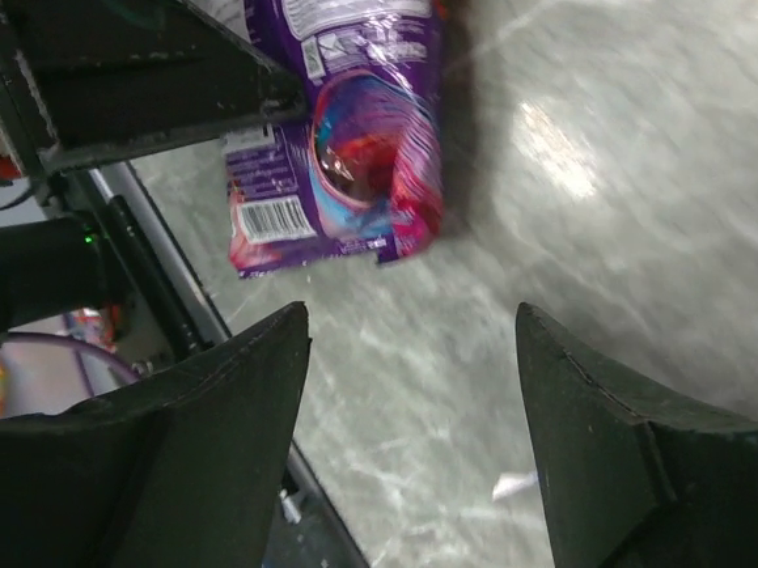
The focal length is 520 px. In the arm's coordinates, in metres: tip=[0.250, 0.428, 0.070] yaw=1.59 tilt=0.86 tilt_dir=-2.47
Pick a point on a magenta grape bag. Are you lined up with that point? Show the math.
Magenta grape bag: pixel (338, 182)
Spot straight below the gripper: (493, 277)
Error right in the picture ≈ -0.046 m
Error up in the picture ≈ 0.034 m
Picture right, in the arm's axes = (cos(yaw), sin(yaw)) = (cos(1.59), sin(1.59)) = (-0.019, 1.000)
Picture up, in the arm's axes = (-sin(yaw), cos(yaw)) = (-1.000, -0.019)
Move = error right × picture right + error up × picture up = -0.046 × (-0.019, 1.000) + 0.034 × (-1.000, -0.019) = (-0.033, -0.047) m
Goal = tip + move = (0.250, 0.428) + (-0.033, -0.047) = (0.217, 0.381) m
Length of the move = √((-0.033)² + (-0.047)²) = 0.057 m
Lined up (within 0.02 m)? 0.057 ≥ 0.02, so no
